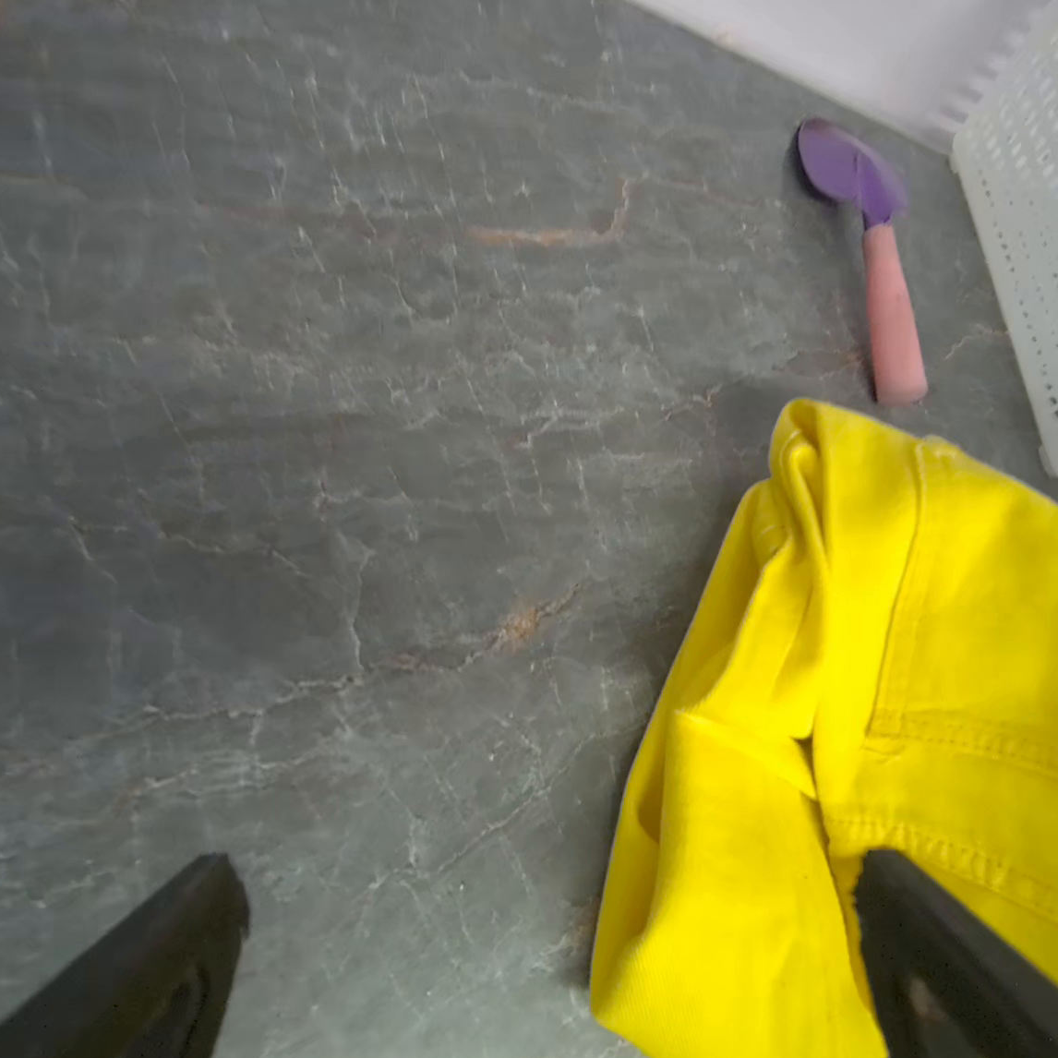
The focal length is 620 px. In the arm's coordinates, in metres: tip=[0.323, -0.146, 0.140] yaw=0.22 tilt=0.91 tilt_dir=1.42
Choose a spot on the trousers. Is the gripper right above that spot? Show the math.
Trousers: at (1030, 760)
Where the gripper would land: (374, 840)
Gap right in the image ~ 0.202 m
Gap up in the image ~ 0.022 m
Image right, in the arm's axes = (cos(yaw), sin(yaw)) = (cos(0.22), sin(0.22)) = (0.976, 0.218)
Image up, in the arm's axes = (-sin(yaw), cos(yaw)) = (-0.218, 0.976)
Move = gap right * image right + gap up * image up = 0.202 * (0.976, 0.218) + 0.022 * (-0.218, 0.976) = (0.192, 0.066) m
New position = tip + move = (0.323, -0.146) + (0.192, 0.066) = (0.515, -0.080) m
Length of the move = sqrt(0.192**2 + 0.066**2) = 0.203 m
Lined up (within 0.02 m)? 0.203 >= 0.02, so no
